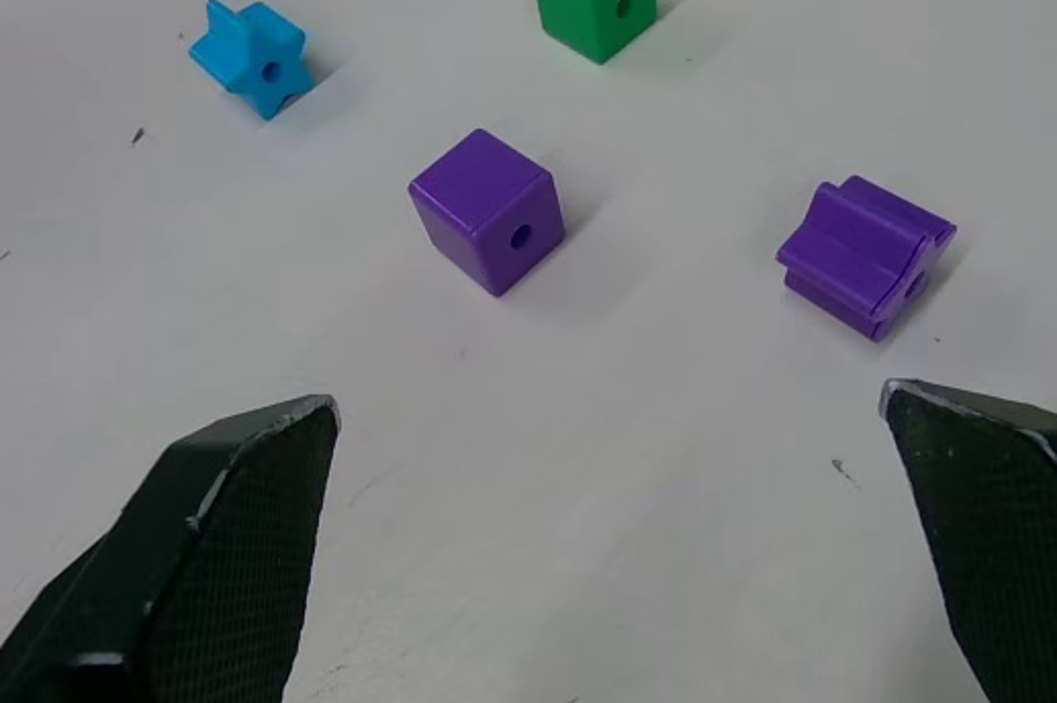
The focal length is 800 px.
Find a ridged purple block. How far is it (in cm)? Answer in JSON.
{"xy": [867, 252], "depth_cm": 18.5}
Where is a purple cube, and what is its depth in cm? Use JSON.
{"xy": [485, 209], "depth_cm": 20.2}
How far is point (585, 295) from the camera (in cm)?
21.4
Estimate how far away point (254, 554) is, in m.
0.074
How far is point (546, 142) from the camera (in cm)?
24.4
